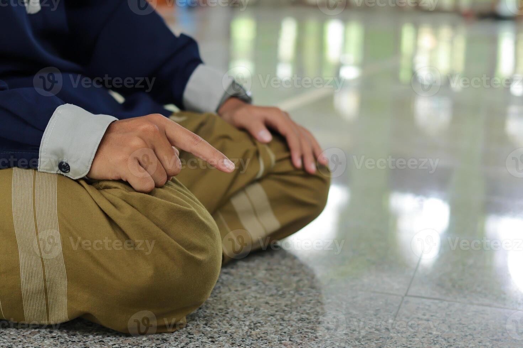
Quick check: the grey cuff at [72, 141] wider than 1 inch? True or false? true
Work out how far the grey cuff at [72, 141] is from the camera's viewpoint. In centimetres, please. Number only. 102.7
